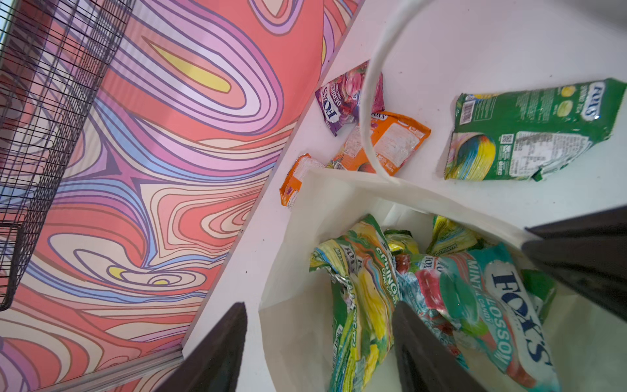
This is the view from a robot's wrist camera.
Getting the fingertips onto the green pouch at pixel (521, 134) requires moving 0.265 m right, 0.025 m up and 0.216 m forward.
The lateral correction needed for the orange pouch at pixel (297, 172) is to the left.
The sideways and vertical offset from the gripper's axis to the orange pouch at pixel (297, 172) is 0.035 m left and 0.089 m down.
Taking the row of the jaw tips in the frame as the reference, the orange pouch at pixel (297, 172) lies above it.
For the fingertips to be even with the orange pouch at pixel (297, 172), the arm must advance 0.387 m.
